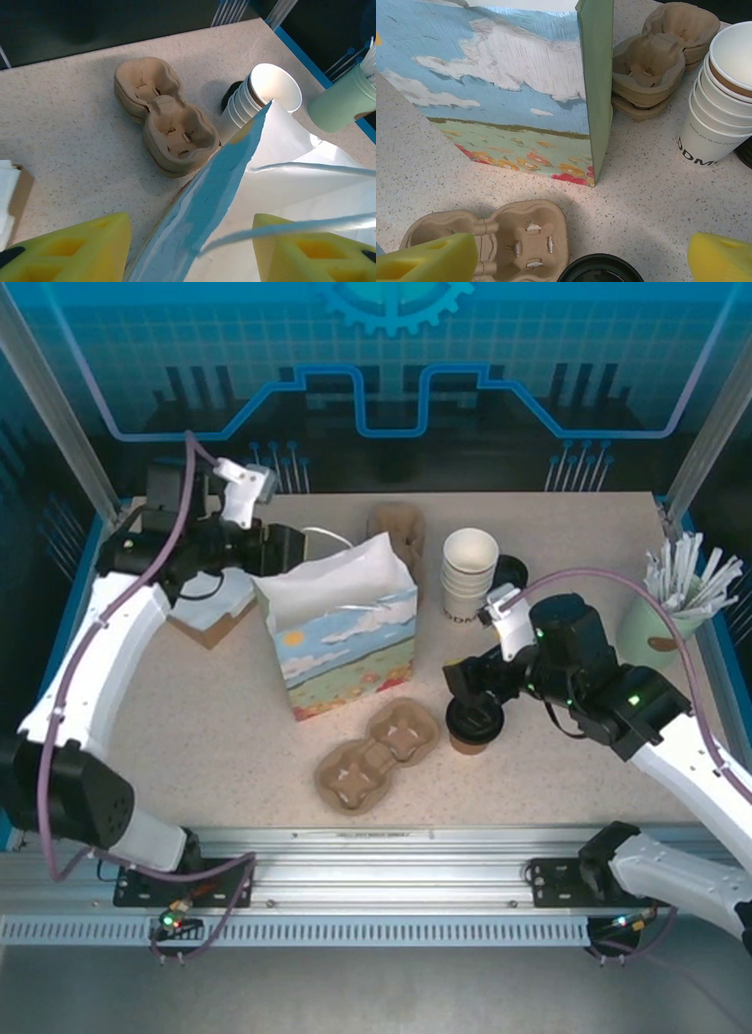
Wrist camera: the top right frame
relative position of the black lid at [601, 281] wrt fingertips in gripper coords
Give it in inches. Tell me briefly. Shift 0.7 inches to the right, 4.8 inches down and 2.9 inches forward.
